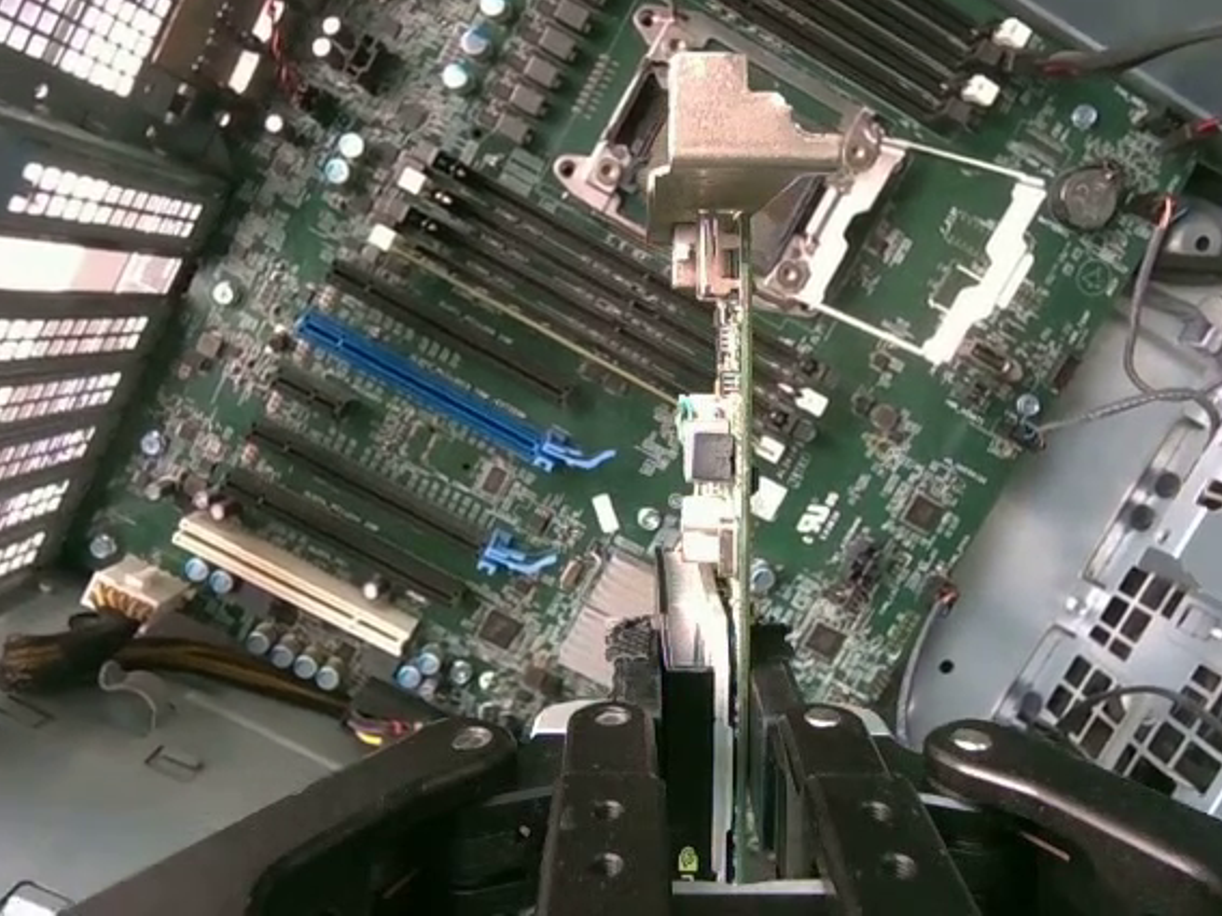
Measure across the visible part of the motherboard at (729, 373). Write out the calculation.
True span ≈ 28.8 cm
Endpoints: (254, 132), (990, 505)
Span in the image = √((990 - 254)² + (505 - 132)²) = 825 px
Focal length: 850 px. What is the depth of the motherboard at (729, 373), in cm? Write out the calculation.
Depth = focal length · true span / span in the image = 850 · 28.8 / 825 = 29.7 cm
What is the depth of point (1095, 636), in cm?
32.0
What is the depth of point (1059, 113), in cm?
29.3
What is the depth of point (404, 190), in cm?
28.5
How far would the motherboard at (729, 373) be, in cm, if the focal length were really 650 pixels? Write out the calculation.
Depth = focal length · true span / span in the image = 650 · 28.8 / 825 = 22.7 cm
